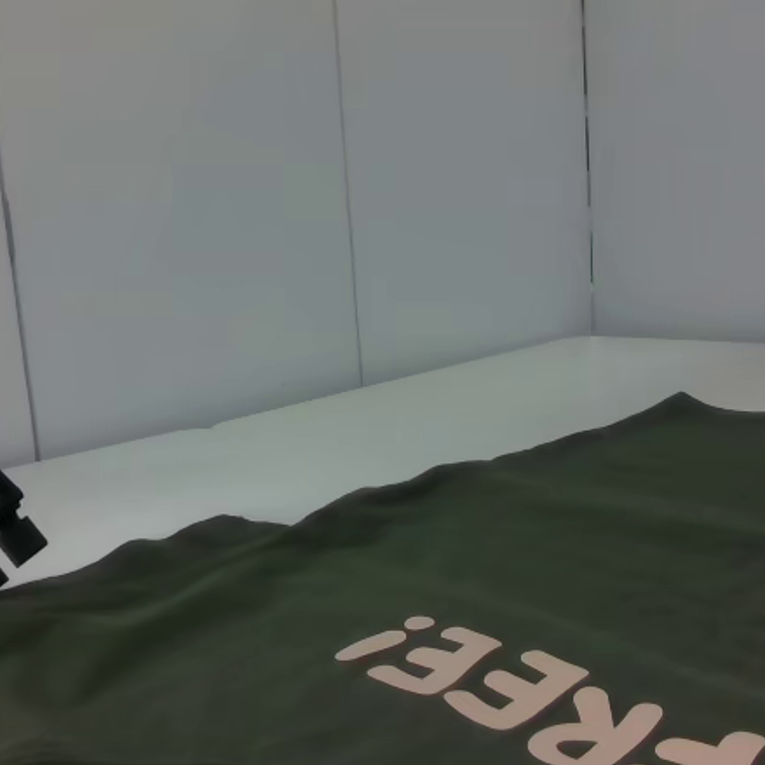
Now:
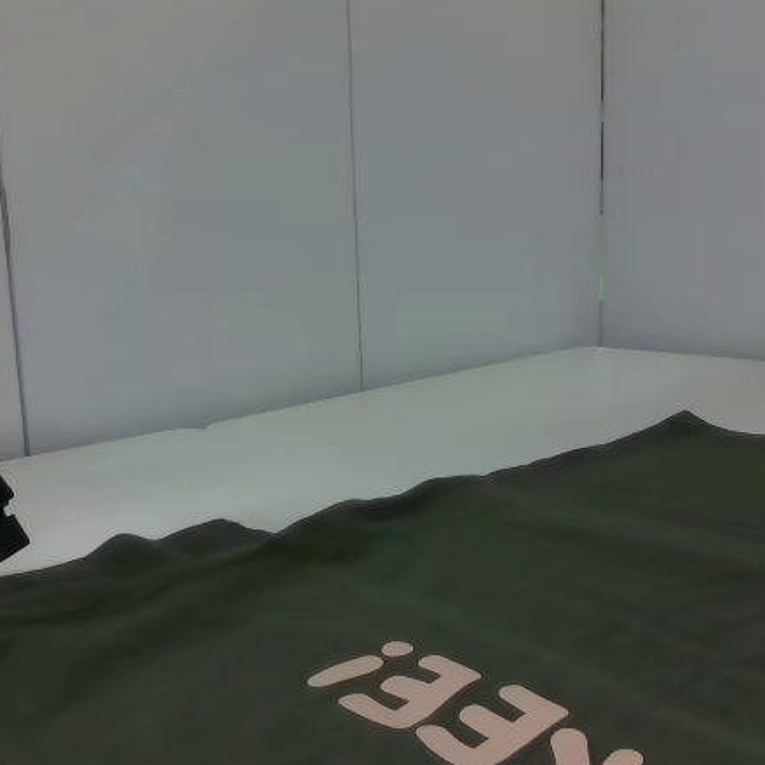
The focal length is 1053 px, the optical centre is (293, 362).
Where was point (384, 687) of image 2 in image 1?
[409, 658]
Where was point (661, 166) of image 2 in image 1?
[645, 156]
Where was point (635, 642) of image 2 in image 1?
[647, 607]
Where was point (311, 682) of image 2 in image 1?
[338, 656]
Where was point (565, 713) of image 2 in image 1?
[585, 673]
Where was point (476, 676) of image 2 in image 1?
[497, 644]
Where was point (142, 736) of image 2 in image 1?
[180, 712]
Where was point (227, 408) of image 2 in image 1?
[230, 409]
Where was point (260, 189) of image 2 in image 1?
[255, 192]
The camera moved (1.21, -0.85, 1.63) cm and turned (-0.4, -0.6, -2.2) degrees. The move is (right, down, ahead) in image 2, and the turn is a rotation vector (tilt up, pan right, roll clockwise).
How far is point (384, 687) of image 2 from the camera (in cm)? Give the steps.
Match in image 1: (409, 658)
Lens distortion: small
With the camera's turn undone = (409, 658) rotated by (0.4, 0.6, 2.2) degrees = (409, 655)
Disparity in y = 655 - 687 = -32 px
Pixels from centre = 655 - 362 = 293 px
Depth = (focal length × move down - pixels from centre × move ahead) / disparity = (1053 × (-0.85) - 293 × 1.63) / (-32) = (-895.05 - 477.59) / (-32) = -1372.64 / (-32) = 42.9 cm
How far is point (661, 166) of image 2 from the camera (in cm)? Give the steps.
Match in image 1: (645, 156)
Lens distortion: small
With the camera's turn undone = (645, 156) rotated by (0.4, 0.6, 2.2) degrees = (666, 162)
Disparity in x = 666 - 661 = 5 px, too small to triangulate
Estimated depth ≈ 125.8 cm
